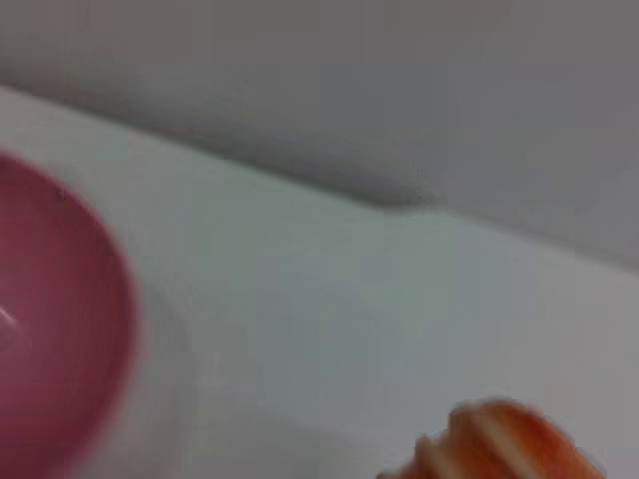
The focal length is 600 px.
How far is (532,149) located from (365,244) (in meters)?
0.138

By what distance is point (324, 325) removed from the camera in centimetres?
39.6

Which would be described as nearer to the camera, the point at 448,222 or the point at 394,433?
the point at 394,433

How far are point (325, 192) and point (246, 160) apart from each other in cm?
7.1

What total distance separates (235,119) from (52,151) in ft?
0.440

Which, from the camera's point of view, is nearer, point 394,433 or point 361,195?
point 394,433

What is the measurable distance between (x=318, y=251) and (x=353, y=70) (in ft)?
0.426

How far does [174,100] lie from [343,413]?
272mm

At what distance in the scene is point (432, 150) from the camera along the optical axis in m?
0.458

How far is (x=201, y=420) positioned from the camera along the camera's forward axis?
13.30 inches

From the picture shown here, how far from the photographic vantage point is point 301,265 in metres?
0.424

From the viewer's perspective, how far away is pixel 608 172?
1.423 feet

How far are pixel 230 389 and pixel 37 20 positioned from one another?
30.1cm

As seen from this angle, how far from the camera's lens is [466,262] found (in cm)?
46.0

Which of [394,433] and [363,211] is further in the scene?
[363,211]

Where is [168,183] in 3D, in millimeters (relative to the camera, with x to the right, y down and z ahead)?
(-117, -43, 448)

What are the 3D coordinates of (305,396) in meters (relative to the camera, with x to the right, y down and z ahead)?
(-0.013, 0.093, 0.360)

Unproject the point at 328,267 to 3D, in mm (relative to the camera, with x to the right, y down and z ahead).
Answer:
(2, 19, 429)

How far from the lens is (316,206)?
465 millimetres

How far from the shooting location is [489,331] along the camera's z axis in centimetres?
41.9

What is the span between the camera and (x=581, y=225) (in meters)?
0.471
